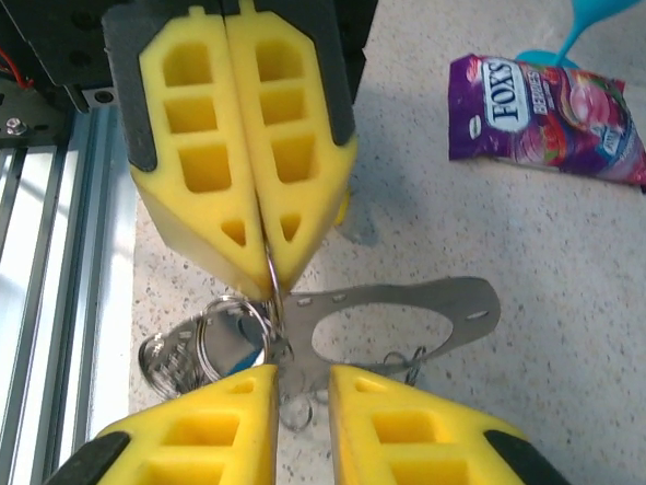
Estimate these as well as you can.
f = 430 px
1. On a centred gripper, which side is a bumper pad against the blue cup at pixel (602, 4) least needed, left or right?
left
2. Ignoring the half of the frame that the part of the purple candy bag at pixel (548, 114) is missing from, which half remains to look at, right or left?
right
